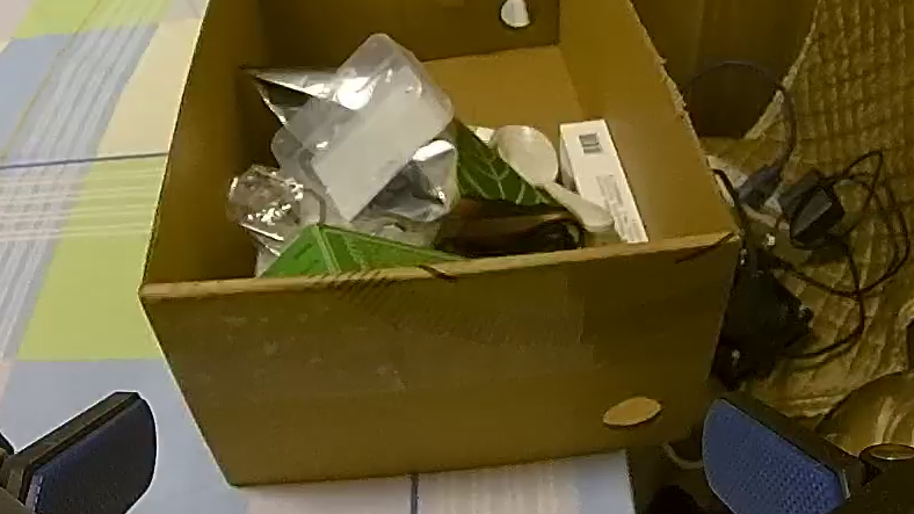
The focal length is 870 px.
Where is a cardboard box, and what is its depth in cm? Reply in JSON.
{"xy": [425, 352], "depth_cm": 31.4}
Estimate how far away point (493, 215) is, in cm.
41.5
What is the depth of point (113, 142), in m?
0.579
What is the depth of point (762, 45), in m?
1.072
